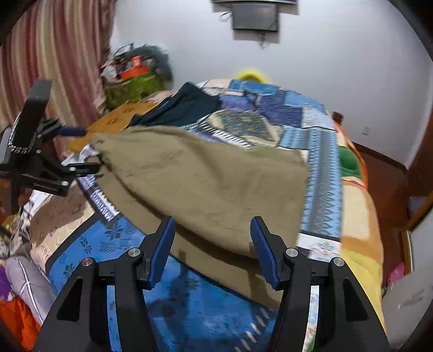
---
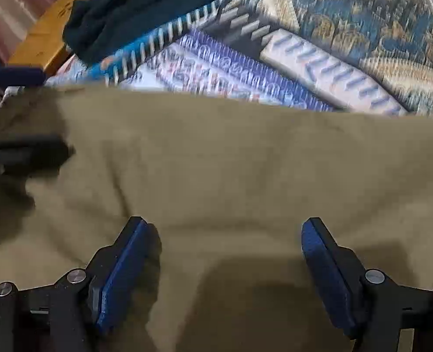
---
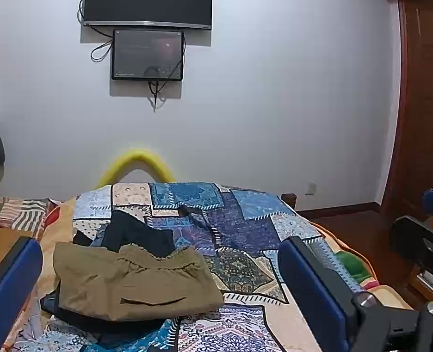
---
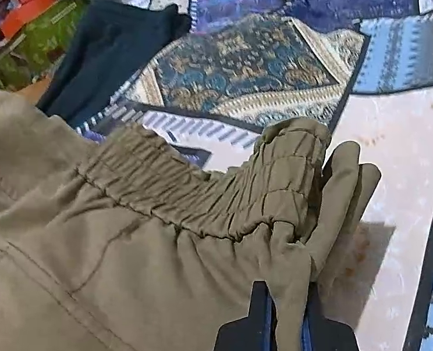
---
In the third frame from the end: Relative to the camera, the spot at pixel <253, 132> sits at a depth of 0.13 m.
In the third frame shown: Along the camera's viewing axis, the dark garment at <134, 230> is 0.67 m out.
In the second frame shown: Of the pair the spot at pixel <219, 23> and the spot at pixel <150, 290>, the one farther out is the spot at pixel <219, 23>.
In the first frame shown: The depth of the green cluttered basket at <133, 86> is 1.32 m.
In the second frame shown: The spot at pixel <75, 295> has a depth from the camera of 0.07 m.
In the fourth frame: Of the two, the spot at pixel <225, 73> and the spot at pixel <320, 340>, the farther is the spot at pixel <225, 73>.
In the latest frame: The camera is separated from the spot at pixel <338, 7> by 0.42 m.
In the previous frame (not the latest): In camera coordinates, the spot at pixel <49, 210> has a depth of 0.94 m.
